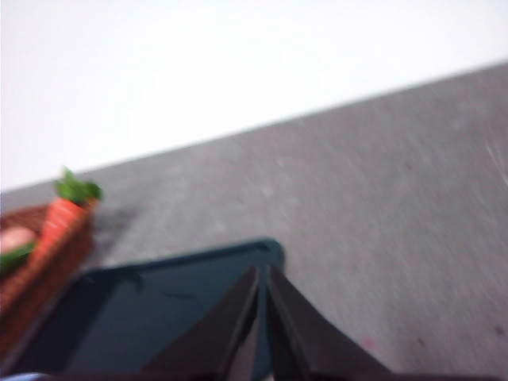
**is the brown wicker basket at pixel (30, 286) left of the jaws
(Y/N)**
Y

